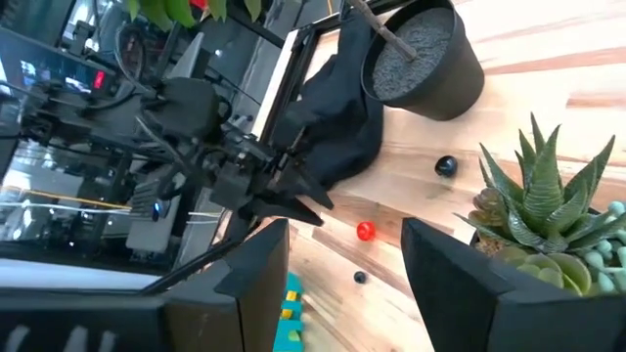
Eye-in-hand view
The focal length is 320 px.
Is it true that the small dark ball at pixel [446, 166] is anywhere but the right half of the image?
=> no
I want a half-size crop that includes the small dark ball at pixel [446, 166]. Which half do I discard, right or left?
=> left
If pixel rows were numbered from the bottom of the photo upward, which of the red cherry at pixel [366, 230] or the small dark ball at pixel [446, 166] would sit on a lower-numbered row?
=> the red cherry
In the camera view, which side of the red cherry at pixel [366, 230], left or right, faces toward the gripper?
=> left
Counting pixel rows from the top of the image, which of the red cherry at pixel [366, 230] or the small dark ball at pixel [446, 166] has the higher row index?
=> the red cherry
